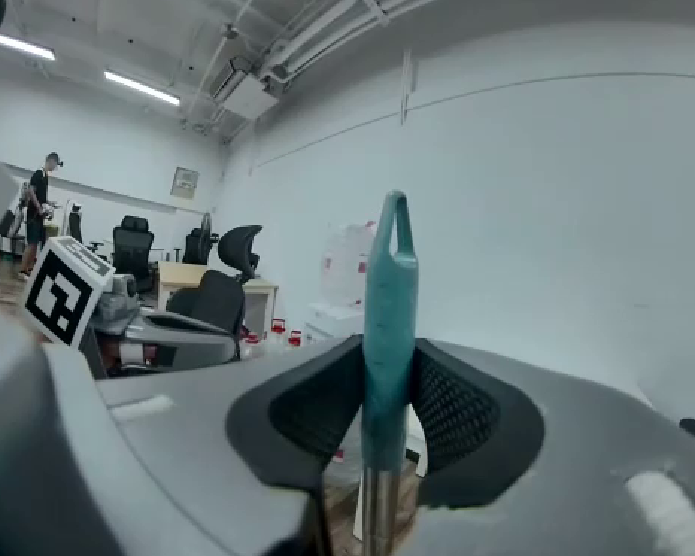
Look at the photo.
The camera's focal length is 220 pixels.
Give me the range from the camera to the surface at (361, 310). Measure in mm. Around 1264mm.
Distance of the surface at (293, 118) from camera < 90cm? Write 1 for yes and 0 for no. 0
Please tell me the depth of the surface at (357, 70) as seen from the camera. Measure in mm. The depth is 1448mm.
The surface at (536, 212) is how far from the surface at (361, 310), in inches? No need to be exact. That's roughly 39in.
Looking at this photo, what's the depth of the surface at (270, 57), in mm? About 1544mm from the camera.
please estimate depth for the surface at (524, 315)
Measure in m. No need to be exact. Looks like 0.75m.
